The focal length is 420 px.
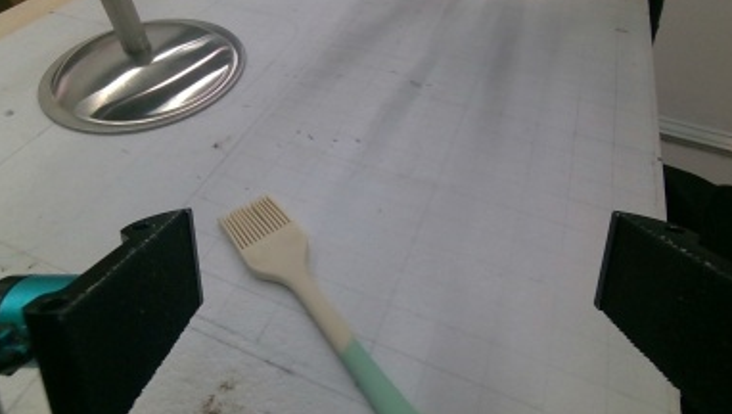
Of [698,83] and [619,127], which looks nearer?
[619,127]

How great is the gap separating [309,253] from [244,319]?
44 mm

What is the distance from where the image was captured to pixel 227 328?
0.184m

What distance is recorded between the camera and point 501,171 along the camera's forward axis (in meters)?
0.249

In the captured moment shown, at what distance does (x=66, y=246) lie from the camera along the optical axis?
210 millimetres

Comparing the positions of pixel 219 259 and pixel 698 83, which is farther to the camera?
pixel 698 83

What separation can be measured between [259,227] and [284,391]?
8.3 centimetres

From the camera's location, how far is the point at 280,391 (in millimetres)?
168

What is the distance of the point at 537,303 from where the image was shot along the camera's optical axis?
0.641ft

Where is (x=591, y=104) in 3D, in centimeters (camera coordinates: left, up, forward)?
(-15.6, 7.1, 29.0)

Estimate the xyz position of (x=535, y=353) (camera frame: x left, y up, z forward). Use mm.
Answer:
(-73, -63, 181)

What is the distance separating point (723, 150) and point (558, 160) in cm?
125.2

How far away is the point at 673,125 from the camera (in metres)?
1.204

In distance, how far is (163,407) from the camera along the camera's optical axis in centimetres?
16.3

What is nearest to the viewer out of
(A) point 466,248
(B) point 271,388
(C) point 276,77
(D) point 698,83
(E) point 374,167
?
(B) point 271,388

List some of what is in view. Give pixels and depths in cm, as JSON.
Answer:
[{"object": "table mat", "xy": [485, 117], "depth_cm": 28.0}, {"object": "silicone pastry brush", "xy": [280, 252], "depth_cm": 20.6}]

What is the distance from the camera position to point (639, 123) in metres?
0.278

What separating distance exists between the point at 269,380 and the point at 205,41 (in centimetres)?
27.0
